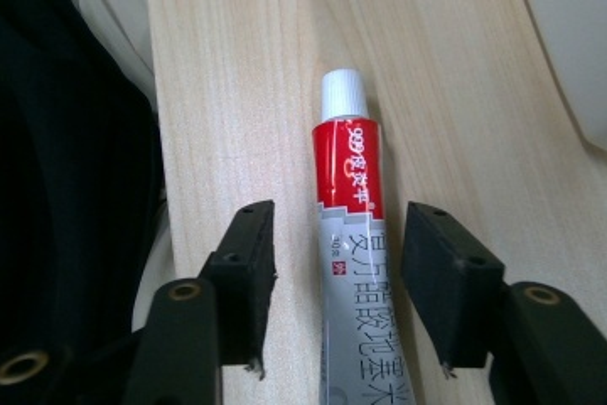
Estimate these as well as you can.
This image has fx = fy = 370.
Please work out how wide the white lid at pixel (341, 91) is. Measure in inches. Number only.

0.5

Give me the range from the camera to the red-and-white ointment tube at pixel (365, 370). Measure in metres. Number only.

0.099

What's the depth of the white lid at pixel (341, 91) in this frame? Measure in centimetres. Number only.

11.4

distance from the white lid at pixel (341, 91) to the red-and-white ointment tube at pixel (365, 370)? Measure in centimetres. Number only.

8.1

